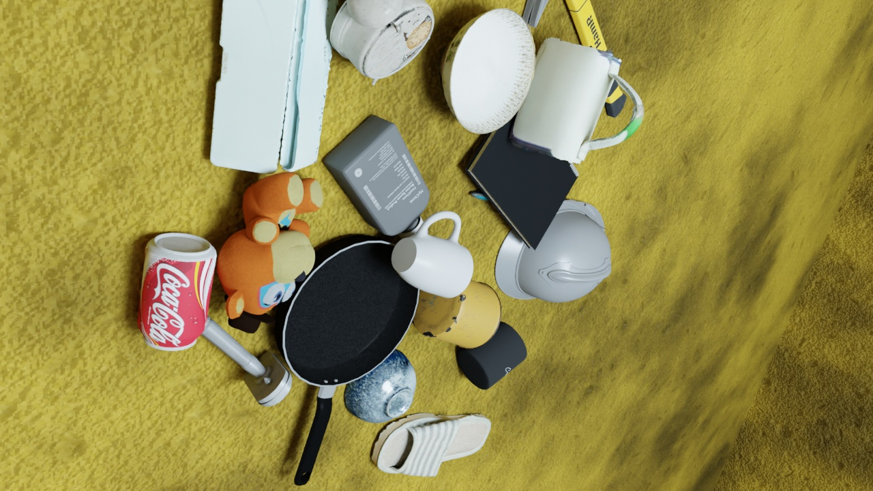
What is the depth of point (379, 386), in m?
0.87
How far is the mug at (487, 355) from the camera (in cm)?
104.1
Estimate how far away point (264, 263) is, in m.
0.60
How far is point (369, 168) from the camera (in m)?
0.74
